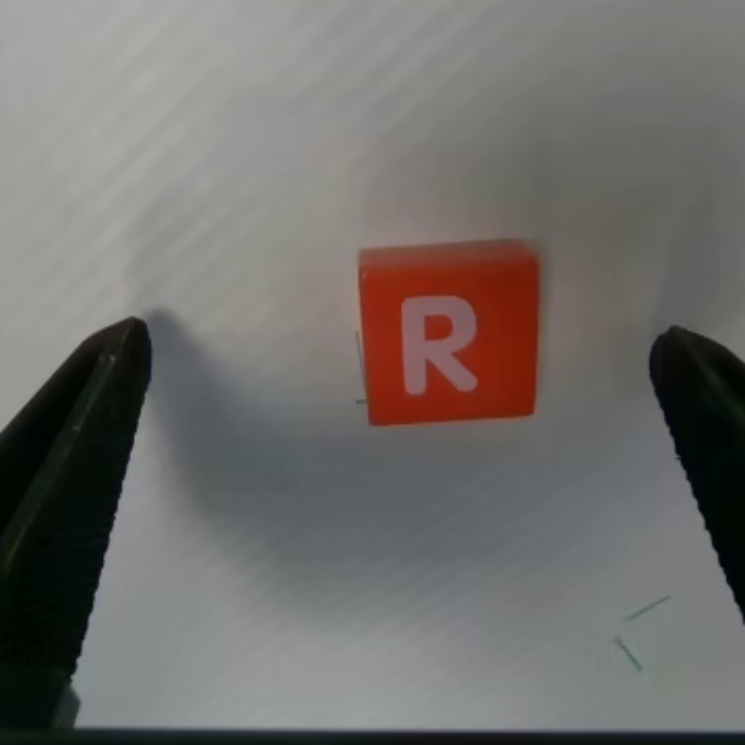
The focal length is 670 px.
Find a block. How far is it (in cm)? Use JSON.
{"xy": [450, 292], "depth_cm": 10.9}
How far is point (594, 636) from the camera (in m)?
0.155
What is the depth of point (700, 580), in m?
0.149
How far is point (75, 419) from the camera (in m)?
0.094
